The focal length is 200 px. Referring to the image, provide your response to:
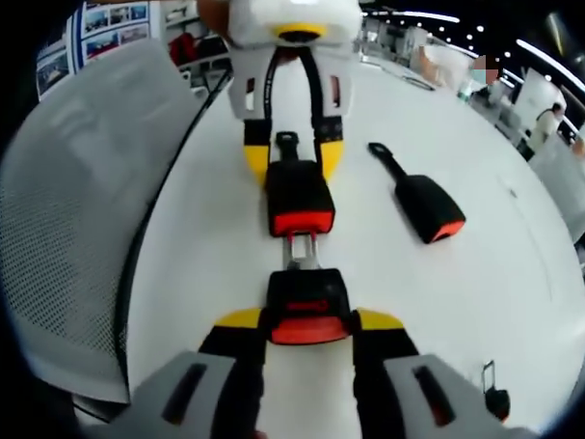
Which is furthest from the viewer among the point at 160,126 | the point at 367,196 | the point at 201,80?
the point at 201,80

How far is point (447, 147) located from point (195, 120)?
46.7cm

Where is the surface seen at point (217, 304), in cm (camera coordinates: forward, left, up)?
(13.0, 5.4, -6.0)

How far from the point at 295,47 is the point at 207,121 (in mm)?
226

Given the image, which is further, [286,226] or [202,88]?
[202,88]

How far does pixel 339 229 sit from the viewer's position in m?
0.171

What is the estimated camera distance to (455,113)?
478 mm

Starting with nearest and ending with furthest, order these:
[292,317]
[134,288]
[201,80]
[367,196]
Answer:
[292,317]
[134,288]
[367,196]
[201,80]

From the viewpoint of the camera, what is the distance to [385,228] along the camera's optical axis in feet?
0.570

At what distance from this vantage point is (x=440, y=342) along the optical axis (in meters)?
0.109

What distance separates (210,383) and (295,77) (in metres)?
0.599

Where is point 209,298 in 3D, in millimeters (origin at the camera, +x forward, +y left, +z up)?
(132, 61, -57)

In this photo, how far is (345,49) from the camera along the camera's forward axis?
10.6 centimetres

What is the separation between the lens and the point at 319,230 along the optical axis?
0.157 meters

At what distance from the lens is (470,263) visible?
0.494ft

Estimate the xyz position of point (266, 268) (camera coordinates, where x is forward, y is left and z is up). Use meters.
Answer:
(0.149, 0.020, -0.037)

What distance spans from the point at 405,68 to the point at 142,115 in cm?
154.2

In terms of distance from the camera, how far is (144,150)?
19.2 cm

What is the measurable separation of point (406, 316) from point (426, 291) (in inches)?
1.22

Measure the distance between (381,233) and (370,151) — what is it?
0.420 ft

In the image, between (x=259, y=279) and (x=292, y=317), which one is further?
(x=259, y=279)

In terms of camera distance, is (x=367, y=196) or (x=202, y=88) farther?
(x=202, y=88)

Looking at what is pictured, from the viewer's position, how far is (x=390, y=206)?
0.189 meters
